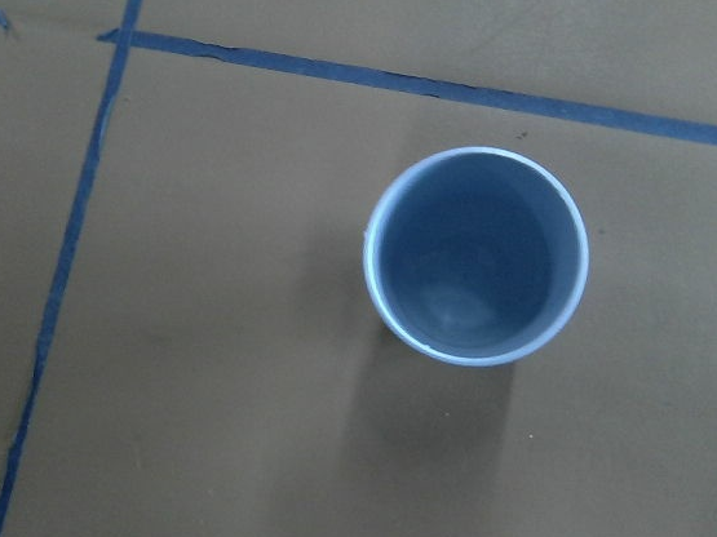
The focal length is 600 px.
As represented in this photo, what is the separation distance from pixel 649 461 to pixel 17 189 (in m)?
0.382

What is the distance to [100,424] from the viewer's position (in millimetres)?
335

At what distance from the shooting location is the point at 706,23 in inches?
12.28

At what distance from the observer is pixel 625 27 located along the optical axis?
1.042ft

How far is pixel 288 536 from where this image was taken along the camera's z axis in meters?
0.313

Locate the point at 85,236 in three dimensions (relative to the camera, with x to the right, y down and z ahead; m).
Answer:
(-0.159, -0.018, 0.350)

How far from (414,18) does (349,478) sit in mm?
253

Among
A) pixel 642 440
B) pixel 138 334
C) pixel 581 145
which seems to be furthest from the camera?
pixel 138 334

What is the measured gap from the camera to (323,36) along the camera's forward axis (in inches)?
13.48

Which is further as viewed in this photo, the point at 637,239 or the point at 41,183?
the point at 41,183

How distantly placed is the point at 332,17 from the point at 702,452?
301 millimetres

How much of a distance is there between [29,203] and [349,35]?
0.701ft

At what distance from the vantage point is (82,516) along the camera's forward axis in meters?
0.330

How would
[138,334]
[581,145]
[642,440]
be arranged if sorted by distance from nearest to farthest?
1. [642,440]
2. [581,145]
3. [138,334]

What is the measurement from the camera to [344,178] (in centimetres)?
33.1

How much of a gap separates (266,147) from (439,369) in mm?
156

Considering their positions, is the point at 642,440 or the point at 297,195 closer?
the point at 642,440

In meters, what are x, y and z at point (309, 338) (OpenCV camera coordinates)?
(-0.027, 0.038, 0.323)

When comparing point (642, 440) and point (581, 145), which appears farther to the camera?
point (581, 145)

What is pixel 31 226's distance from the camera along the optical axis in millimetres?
356

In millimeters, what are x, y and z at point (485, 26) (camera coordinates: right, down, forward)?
(69, -132, 329)

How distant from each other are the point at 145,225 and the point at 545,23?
249mm

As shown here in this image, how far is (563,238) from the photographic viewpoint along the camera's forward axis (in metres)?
0.225
